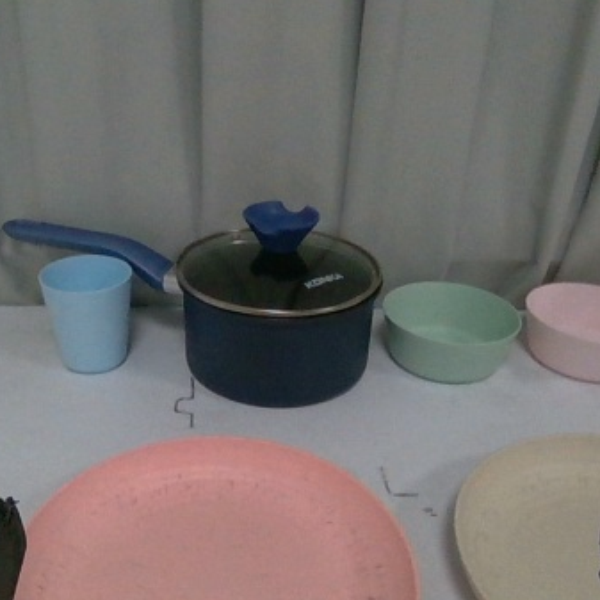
Taking the beige plate @ column 554, row 549 as the fixed target, in which direction, right or left, must the pink plate @ column 212, row 595 travel within the frame?

right

If we drive the gripper forward 10 cm, do the fingertips go past the point where they'd be even with the beige plate @ column 554, row 549? (Y/N)

N

